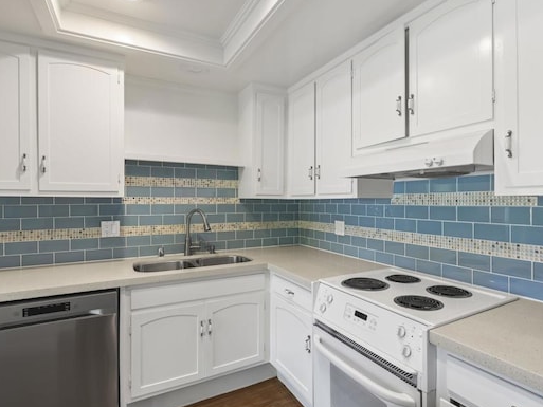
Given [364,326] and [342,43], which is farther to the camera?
[342,43]

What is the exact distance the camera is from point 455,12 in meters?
1.26

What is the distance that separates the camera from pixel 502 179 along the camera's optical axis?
1.09 meters

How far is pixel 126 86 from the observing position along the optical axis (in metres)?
2.39

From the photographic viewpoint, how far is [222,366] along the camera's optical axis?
2.10 meters

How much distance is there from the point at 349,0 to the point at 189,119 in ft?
5.19

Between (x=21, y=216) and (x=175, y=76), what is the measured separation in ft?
4.51

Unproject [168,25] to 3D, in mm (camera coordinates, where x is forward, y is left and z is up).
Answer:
(1950, 620, 1089)

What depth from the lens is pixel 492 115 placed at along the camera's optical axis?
1.13m

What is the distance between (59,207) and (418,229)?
7.68ft

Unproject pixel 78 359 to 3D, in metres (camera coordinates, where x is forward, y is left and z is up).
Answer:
(1.73, 1.02, -0.83)

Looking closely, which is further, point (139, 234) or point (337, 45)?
point (139, 234)

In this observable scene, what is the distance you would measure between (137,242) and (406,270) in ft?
6.35

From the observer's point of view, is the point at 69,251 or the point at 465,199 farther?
the point at 69,251

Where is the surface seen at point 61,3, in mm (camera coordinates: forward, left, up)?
(1725, 1097, 1056)

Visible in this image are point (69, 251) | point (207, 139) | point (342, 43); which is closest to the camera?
point (342, 43)

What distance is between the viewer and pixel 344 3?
1449 millimetres

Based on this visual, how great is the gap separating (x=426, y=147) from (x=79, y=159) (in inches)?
76.6

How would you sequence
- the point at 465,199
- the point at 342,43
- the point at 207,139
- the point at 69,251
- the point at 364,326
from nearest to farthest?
the point at 364,326
the point at 465,199
the point at 342,43
the point at 69,251
the point at 207,139

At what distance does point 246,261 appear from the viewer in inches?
94.2

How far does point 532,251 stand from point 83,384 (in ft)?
7.66

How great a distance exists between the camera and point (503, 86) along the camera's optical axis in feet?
3.57

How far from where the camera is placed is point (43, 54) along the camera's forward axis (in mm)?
1875
